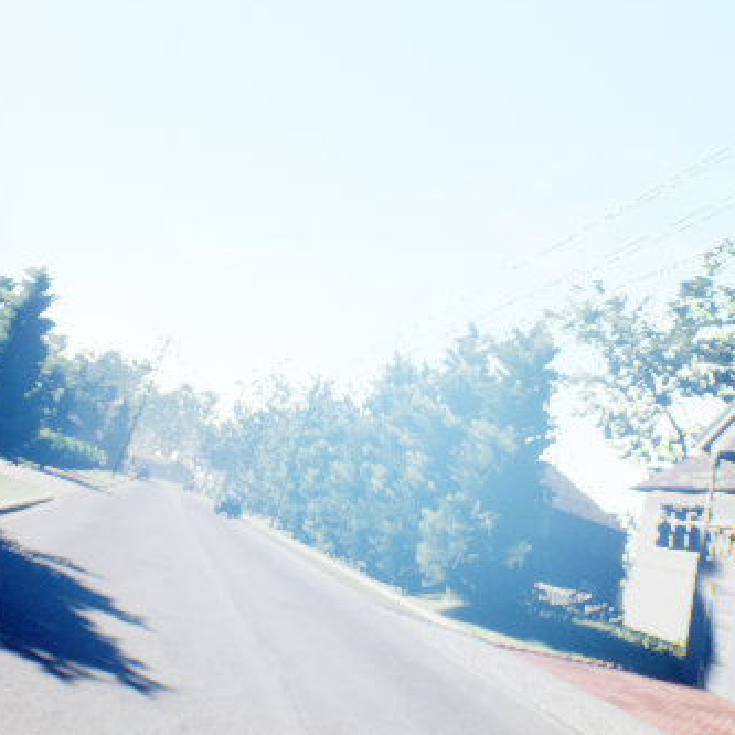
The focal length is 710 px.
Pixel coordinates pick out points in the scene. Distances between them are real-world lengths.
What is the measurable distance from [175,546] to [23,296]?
2550 centimetres

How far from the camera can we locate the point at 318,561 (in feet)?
103

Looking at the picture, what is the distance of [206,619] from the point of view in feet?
31.6

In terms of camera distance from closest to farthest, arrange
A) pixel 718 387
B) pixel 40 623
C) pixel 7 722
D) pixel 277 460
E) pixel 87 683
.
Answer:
pixel 7 722 → pixel 87 683 → pixel 40 623 → pixel 718 387 → pixel 277 460

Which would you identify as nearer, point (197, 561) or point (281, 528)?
point (197, 561)

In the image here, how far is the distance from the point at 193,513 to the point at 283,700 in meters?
36.8

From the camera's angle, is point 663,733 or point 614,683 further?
point 614,683

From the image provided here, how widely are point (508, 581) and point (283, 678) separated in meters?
18.4

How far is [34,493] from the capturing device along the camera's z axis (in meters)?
19.0

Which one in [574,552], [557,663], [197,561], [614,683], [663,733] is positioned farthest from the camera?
[574,552]

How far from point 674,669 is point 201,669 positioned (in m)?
20.0

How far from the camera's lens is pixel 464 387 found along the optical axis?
31100 millimetres

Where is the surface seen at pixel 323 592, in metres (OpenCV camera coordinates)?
(-1.14, 5.58, 18.66)

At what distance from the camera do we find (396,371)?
42.6m

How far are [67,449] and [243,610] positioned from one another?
41730 millimetres

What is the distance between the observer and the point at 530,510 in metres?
24.8

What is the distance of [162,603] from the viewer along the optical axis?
9717mm

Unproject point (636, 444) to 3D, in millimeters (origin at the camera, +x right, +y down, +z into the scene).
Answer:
(18068, 4920, 48691)

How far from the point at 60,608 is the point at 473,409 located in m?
25.5

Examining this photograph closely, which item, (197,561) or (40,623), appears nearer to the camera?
(40,623)

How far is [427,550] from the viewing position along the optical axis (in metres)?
25.2

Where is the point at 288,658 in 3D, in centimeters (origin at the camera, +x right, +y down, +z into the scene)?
(-95, 338, 879)

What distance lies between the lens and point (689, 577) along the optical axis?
1158 inches
